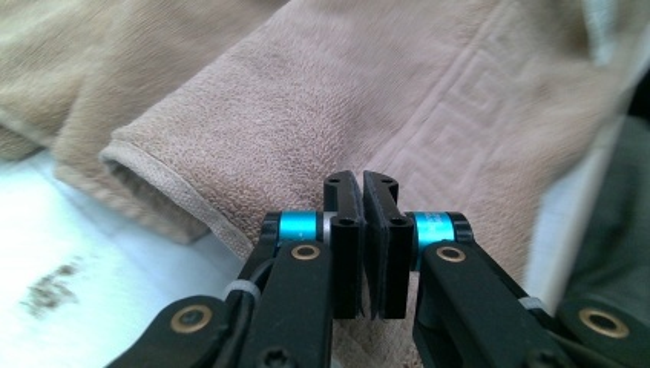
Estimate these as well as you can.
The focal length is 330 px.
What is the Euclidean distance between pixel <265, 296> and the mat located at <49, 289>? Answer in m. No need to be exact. 0.14 metres
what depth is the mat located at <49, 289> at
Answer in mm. 140 millimetres
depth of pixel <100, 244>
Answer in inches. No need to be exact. 6 inches
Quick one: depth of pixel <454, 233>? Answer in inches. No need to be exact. 3 inches
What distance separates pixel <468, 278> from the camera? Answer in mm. 65 millimetres
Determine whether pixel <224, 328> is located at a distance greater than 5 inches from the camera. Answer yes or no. No
